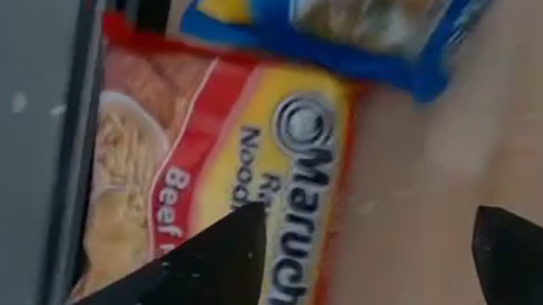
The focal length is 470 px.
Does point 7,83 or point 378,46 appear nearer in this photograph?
point 378,46

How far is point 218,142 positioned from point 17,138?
1.588 meters

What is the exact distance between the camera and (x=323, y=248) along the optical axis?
0.551 ft

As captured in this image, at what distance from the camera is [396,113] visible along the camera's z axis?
0.174 meters

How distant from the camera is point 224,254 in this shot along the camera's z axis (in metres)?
0.079

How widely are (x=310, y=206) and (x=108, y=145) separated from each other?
0.286ft

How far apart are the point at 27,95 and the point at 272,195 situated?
1573mm

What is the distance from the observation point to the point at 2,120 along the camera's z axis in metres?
1.599

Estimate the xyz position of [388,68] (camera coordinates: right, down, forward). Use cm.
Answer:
(4.1, -2.9, 15.6)

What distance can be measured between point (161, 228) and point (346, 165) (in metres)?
0.073

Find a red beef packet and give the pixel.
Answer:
[218,214]

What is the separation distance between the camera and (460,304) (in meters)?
0.164

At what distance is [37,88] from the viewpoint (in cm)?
151.9

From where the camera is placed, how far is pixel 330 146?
16.2cm

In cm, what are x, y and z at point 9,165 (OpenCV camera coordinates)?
(-81.9, 4.0, 158.8)

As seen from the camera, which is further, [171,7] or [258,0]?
[171,7]

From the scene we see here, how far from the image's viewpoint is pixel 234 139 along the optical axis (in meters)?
0.171

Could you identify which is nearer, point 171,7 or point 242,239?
point 242,239
